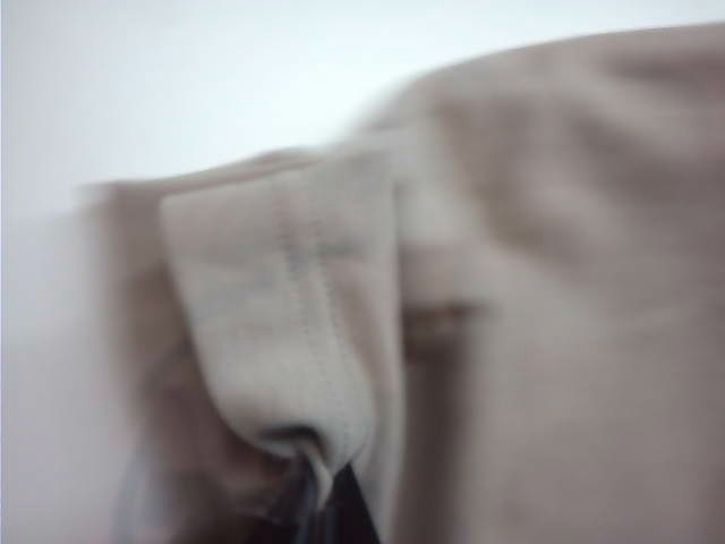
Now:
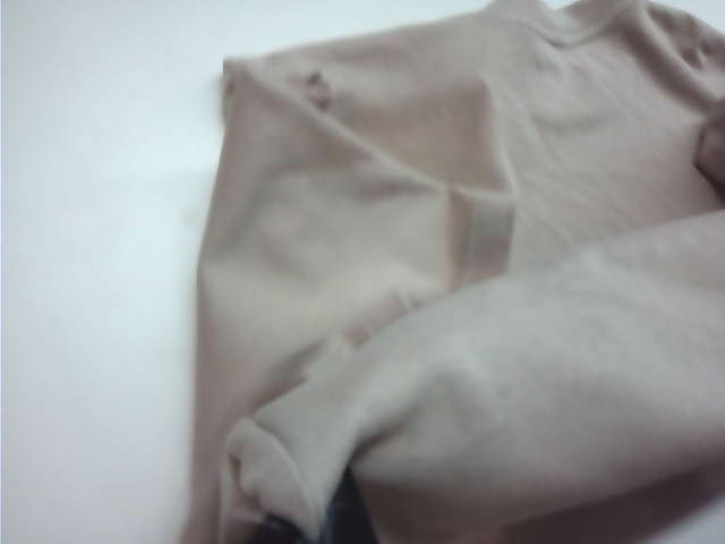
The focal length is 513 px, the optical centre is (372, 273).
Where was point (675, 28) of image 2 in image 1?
out of view
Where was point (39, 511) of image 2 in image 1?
out of view
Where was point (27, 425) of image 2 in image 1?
out of view
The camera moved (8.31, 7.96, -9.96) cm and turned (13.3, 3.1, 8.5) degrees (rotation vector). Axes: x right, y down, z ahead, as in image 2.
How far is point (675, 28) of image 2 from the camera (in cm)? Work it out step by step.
Match in image 1: out of view, so can't triangulate
Depth by eye ≈ 39.8 cm
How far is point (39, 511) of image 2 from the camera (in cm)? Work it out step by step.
Match in image 1: out of view, so can't triangulate
Depth by eye ≈ 19.0 cm
